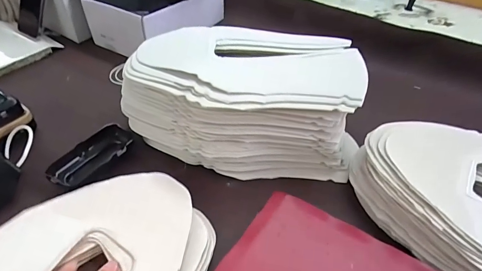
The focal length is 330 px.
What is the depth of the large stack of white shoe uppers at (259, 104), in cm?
44.9
